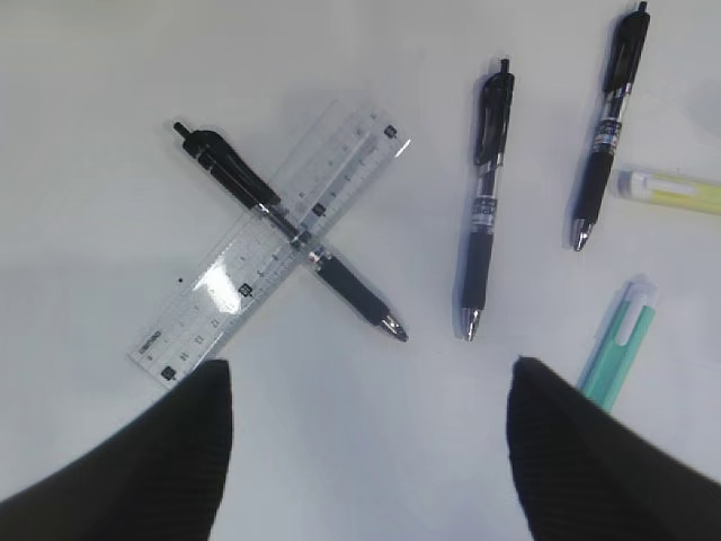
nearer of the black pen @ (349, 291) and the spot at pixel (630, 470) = spot at pixel (630, 470)
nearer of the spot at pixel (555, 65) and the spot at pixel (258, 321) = spot at pixel (258, 321)
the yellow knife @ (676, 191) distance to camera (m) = 0.299
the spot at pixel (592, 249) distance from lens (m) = 0.297
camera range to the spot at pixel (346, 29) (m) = 0.281
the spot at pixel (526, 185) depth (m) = 0.293
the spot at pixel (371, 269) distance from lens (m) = 0.272
